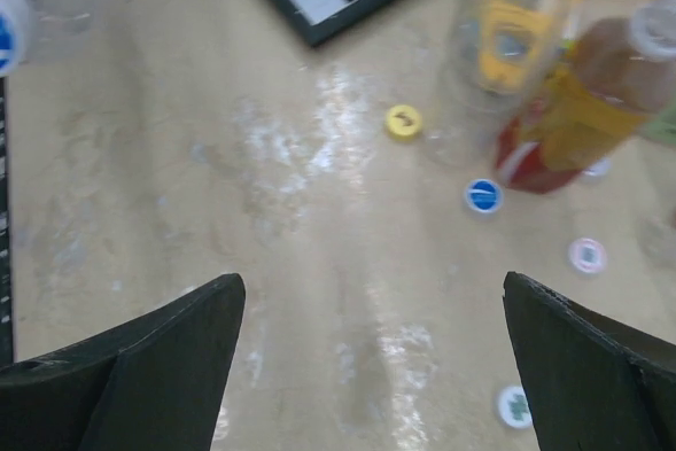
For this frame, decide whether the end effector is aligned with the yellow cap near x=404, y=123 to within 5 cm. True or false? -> false
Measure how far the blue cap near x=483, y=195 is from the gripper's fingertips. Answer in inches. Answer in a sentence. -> Right now, the blue cap near x=483, y=195 is 9.2 in from the gripper tips.
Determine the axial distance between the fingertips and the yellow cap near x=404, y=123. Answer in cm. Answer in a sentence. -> Along where the gripper points, the separation between its tips and the yellow cap near x=404, y=123 is 22.7 cm.
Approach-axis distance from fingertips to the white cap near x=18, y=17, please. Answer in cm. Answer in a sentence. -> The approach depth from the fingertips to the white cap near x=18, y=17 is about 6.3 cm.
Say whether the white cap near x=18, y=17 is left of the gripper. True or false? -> true
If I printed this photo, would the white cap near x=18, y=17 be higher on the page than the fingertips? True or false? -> True.
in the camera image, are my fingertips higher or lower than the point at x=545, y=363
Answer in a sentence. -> In the camera image, the fingertips appear higher than the point at x=545, y=363.
